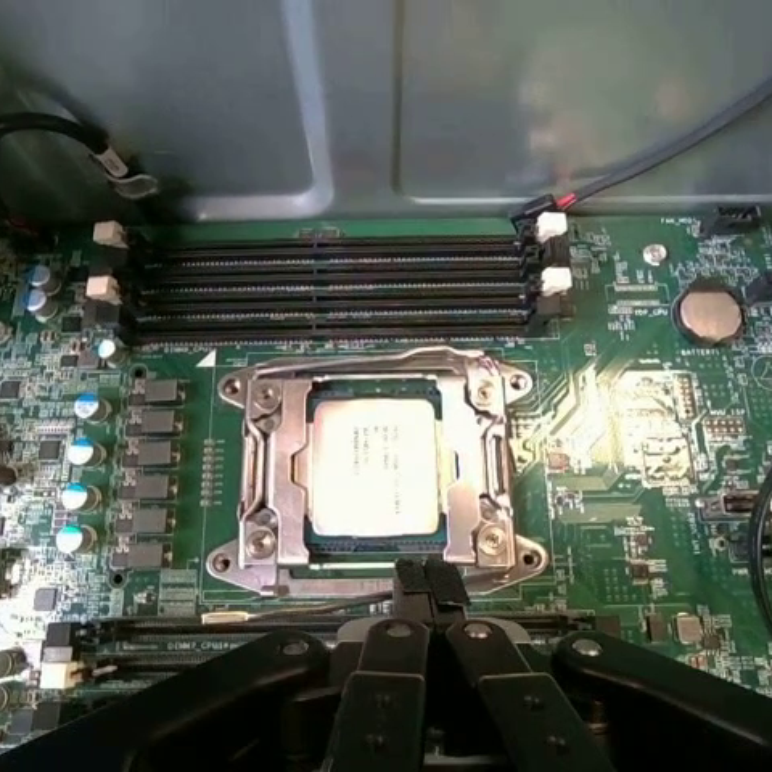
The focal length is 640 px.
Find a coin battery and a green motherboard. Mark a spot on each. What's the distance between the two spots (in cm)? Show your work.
Coin battery: at (708, 314), depth ≈ 21.3 cm
Green motherboard: at (634, 418), depth ≈ 20.8 cm
Gap across the image ≈ 4.5 cm
Depth gap = 21.3 - 20.8 = 0.5 cm
Total distance = sqrt(gap across the image^2 + depth gap^2) = sqrt(4.5^2 + 0.5^2) = 4.5 cm
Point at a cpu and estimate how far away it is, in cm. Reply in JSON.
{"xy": [377, 467], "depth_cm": 19.7}
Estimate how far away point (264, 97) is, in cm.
18.1
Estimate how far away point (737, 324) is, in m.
0.212
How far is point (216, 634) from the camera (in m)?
0.187
